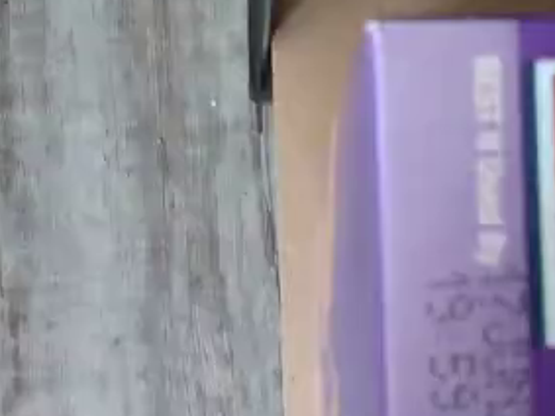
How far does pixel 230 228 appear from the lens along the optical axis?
377 mm

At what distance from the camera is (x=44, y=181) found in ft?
1.231

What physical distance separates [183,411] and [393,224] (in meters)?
0.280

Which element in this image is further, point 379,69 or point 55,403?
point 55,403

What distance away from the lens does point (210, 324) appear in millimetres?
375

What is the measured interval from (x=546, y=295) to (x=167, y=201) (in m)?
0.280

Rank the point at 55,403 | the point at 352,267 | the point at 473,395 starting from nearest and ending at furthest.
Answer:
the point at 473,395, the point at 352,267, the point at 55,403

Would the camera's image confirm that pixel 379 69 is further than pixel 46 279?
No

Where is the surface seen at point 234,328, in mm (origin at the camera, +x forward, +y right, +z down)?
(376, -14, 38)

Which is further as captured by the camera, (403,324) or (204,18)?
(204,18)

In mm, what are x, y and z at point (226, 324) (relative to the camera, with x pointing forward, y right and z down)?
(376, -16, 37)

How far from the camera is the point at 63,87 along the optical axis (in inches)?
14.83

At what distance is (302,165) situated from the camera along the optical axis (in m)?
0.303

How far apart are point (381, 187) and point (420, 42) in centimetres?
1.3

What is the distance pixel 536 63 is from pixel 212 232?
0.912 feet

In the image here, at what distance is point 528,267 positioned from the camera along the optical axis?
0.103 m

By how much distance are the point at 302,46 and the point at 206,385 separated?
12.4 centimetres

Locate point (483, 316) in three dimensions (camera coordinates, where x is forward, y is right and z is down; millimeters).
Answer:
(103, 18, 9)

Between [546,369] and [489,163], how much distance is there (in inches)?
0.71

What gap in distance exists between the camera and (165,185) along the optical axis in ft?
1.236

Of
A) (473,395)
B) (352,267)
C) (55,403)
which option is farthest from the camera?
(55,403)

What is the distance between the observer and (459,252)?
10.3 cm

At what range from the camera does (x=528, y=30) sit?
0.338 feet
